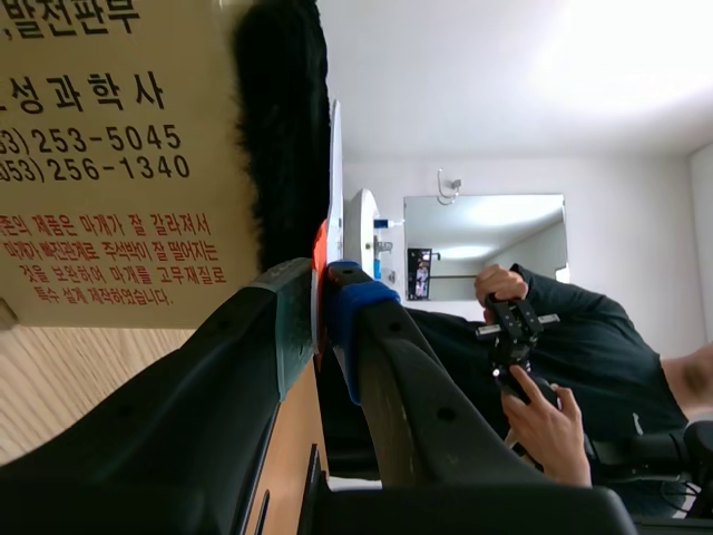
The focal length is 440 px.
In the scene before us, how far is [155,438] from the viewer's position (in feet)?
0.193

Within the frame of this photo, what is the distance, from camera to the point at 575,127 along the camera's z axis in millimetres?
1969

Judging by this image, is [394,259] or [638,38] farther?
[394,259]

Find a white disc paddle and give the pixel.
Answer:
(335, 167)

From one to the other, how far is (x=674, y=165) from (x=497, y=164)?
2.926 feet

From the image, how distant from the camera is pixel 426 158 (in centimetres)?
239.7

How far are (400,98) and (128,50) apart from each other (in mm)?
1837

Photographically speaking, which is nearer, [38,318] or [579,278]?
[38,318]

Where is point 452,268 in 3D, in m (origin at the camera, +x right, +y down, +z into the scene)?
(0.575, 0.019, 2.814)

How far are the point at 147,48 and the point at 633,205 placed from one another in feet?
8.564

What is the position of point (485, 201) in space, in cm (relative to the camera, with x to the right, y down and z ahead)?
(67.3, -35.3, 241.0)

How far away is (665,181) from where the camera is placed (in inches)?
87.62

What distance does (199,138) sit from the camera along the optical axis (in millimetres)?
104

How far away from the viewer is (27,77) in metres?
0.099

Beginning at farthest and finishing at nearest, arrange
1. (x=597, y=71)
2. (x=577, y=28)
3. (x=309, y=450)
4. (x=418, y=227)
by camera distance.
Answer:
(x=418, y=227) → (x=597, y=71) → (x=577, y=28) → (x=309, y=450)

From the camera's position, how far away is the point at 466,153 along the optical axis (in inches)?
90.24

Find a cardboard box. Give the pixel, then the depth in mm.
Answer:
(100, 167), 112 mm

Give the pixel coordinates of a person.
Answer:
(557,358)

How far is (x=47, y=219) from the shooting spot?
0.124 m
